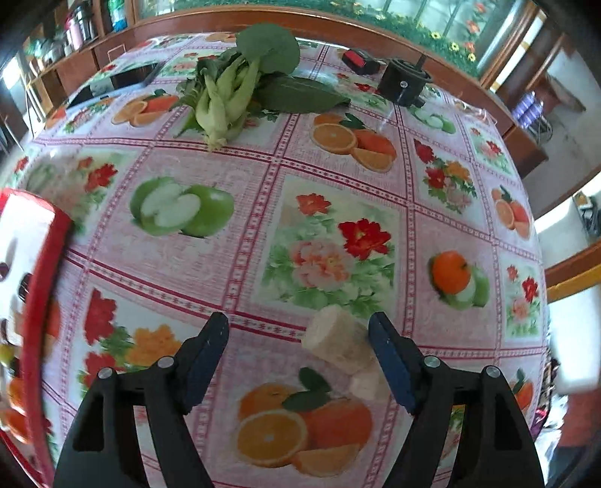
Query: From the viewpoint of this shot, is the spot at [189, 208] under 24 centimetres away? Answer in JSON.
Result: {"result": true}
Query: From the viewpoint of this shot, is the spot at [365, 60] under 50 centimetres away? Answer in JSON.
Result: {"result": true}
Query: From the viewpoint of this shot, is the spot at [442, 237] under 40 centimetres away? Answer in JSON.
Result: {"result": true}
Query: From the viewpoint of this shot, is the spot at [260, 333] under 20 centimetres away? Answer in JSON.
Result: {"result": true}
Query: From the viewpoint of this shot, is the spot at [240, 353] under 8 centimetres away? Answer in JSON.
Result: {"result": false}
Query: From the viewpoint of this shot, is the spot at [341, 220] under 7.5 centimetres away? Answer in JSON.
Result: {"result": false}
